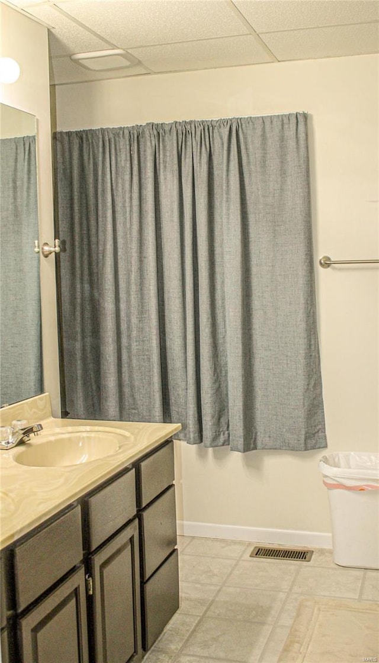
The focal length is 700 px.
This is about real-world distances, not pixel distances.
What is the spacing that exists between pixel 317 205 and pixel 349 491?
1305 mm

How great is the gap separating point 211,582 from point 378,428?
40.5 inches

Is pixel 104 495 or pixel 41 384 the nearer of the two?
pixel 104 495

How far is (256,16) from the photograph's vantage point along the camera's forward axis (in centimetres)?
259

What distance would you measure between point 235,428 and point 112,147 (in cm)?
149

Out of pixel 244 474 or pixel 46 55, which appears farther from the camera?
pixel 244 474

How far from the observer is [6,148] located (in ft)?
7.81

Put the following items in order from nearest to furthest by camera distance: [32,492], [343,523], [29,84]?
[32,492]
[29,84]
[343,523]

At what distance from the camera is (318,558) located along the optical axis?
10.5 feet

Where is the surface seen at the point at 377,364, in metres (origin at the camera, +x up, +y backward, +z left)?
(-0.15, -3.19, -0.86)

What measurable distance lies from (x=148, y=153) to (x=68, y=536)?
2.08m

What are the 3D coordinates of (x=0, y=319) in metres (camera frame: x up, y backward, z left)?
(0.04, -2.35, 0.64)

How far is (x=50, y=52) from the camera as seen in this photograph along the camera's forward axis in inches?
116

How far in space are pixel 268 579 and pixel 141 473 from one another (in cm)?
107

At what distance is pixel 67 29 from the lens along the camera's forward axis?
268 cm

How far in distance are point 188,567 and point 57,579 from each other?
150 centimetres

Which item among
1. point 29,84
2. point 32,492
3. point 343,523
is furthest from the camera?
point 343,523

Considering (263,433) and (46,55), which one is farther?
(263,433)

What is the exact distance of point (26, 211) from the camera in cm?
255

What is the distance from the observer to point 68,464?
2.42m

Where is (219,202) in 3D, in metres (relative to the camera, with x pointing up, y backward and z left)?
(0.61, -3.31, -0.14)

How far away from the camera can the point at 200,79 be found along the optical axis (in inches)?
131

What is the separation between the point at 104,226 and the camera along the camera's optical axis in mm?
3420
